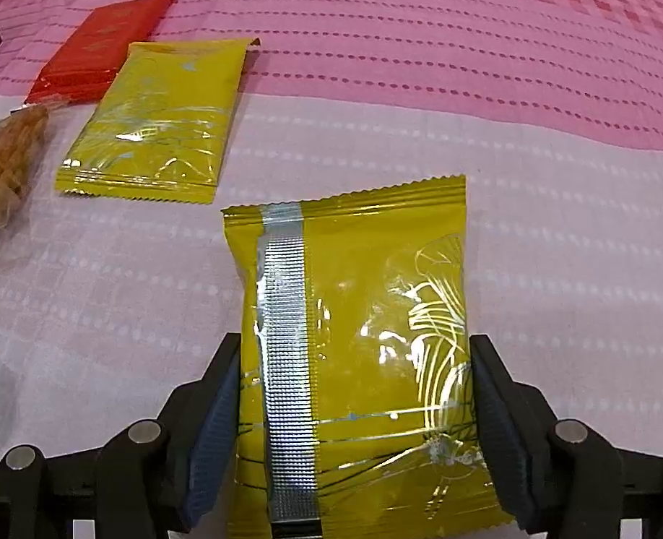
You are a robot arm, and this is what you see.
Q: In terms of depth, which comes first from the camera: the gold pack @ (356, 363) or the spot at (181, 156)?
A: The gold pack @ (356, 363) is nearer the lens.
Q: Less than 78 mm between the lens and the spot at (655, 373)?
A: nope
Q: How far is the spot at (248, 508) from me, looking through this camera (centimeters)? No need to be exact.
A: Around 10 cm.
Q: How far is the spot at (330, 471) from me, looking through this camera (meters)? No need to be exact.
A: Roughly 0.10 m.
